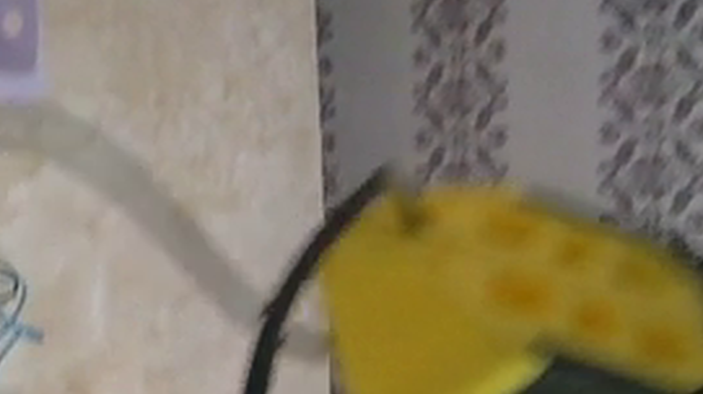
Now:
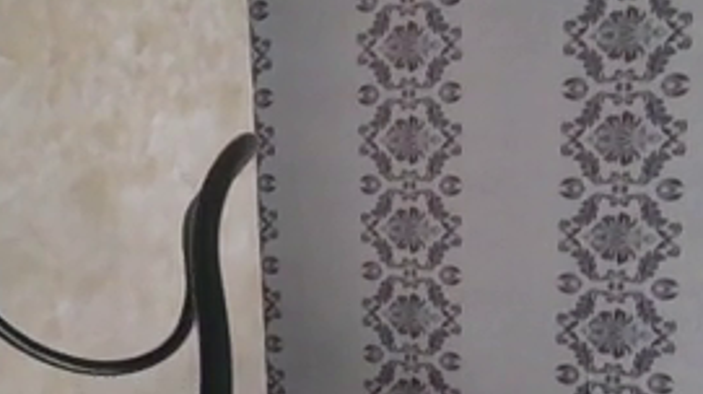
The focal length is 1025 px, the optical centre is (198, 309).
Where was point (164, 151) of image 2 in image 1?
[246, 185]
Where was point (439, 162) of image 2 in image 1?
hidden
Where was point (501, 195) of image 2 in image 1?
hidden
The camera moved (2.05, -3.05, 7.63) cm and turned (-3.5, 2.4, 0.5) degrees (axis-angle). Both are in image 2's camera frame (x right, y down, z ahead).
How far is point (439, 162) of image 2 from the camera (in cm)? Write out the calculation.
Match in image 1: hidden, so can't triangulate
Estimated depth ≈ 66.3 cm
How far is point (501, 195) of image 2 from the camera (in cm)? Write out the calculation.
Match in image 1: hidden, so can't triangulate
Estimated depth ≈ 64.7 cm
